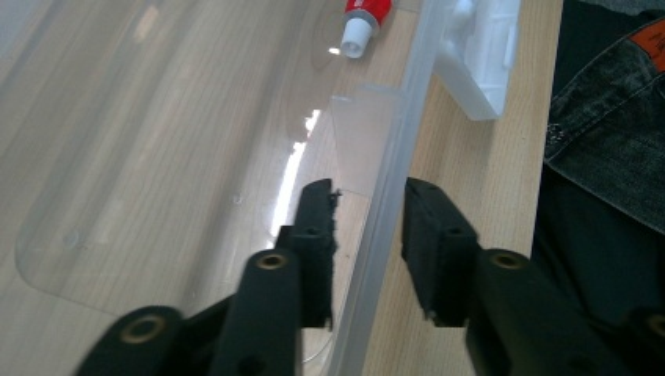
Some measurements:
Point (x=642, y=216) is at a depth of 23 centimetres.
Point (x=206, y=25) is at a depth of 21 centimetres.
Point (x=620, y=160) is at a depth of 24 centimetres.
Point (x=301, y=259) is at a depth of 8 centimetres.
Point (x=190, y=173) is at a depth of 19 centimetres.
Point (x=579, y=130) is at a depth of 25 centimetres.
